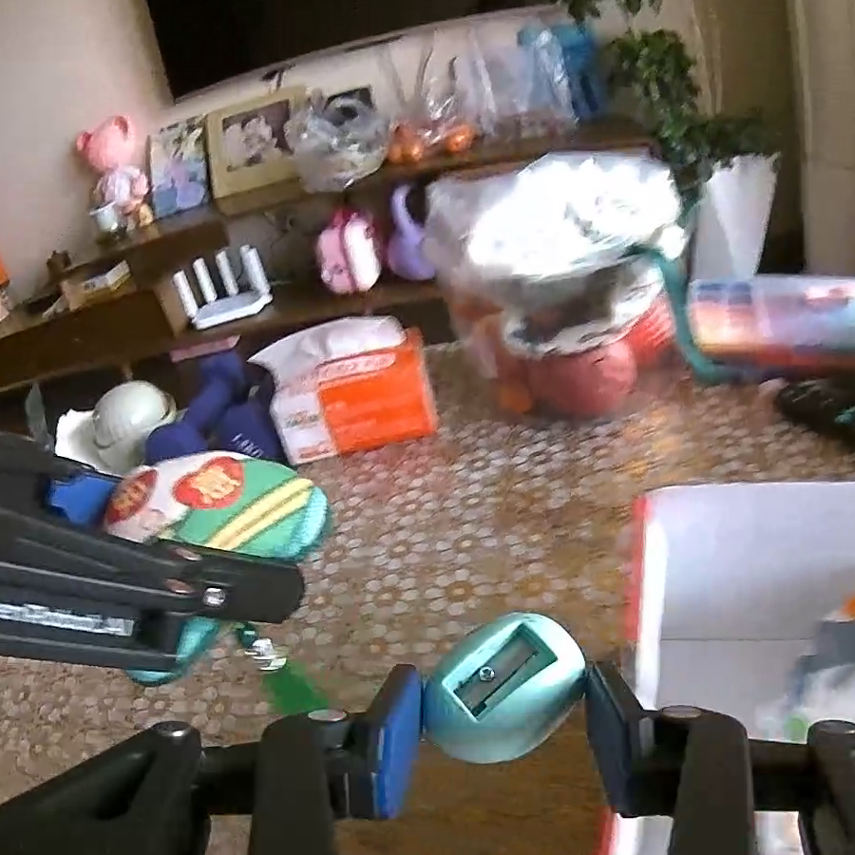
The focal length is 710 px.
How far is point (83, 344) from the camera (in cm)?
185.4
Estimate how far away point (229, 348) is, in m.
2.10
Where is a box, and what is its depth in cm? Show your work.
Pixel: (354, 403)
Edges: (273, 415), (428, 381)
Size in the image = sqrt((428 - 273)**2 + (415 - 381)**2) = 159 px
Real size ~ 13.4 cm
Distance from the camera = focal length * real size / size in the image = 710 * 13.4 / 159 = 59.8 cm
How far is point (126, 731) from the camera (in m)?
0.41
